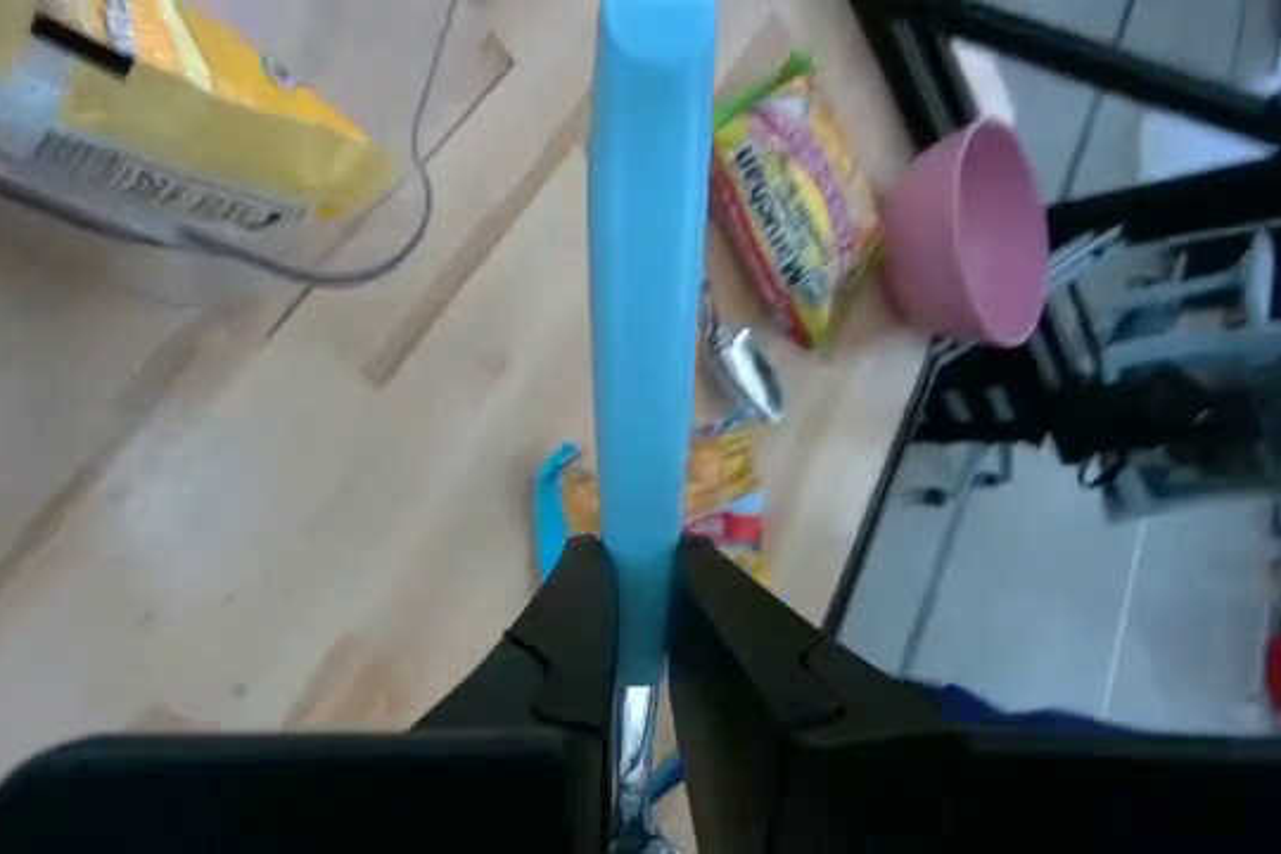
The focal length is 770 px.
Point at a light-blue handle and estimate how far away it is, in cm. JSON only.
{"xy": [653, 48], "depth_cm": 8.8}
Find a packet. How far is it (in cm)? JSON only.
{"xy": [791, 193], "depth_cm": 41.3}
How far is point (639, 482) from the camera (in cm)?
10.0
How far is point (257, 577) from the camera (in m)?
0.263
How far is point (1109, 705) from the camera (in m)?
3.397
